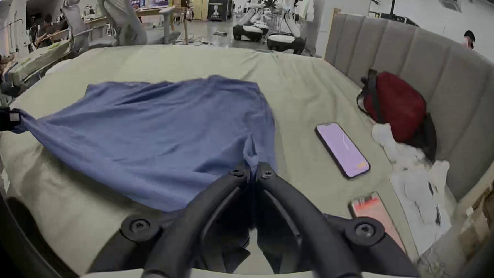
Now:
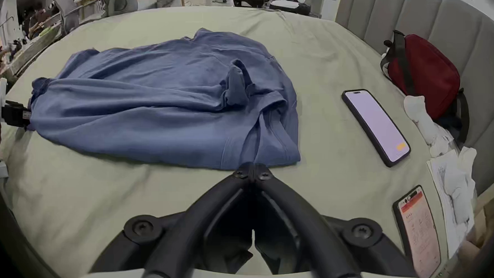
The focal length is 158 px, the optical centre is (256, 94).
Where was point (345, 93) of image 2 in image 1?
[317, 126]
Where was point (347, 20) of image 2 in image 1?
[334, 56]
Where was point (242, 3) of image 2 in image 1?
[242, 36]
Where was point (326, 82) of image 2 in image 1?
[304, 119]
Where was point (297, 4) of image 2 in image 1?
[293, 38]
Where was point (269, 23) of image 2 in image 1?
[264, 66]
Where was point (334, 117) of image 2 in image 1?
[306, 145]
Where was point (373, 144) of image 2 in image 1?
[335, 164]
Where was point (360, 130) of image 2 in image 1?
[326, 154]
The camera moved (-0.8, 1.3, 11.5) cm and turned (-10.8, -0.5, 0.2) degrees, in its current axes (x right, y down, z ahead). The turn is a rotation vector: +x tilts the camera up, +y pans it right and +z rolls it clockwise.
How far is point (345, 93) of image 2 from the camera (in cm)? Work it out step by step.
In image 1: (317, 126)
Lens distortion: too large to triangulate
Depth by eye ≈ 26.4 cm
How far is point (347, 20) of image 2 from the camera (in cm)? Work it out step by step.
In image 1: (334, 56)
Lens distortion: too large to triangulate
Depth by eye ≈ 69.8 cm
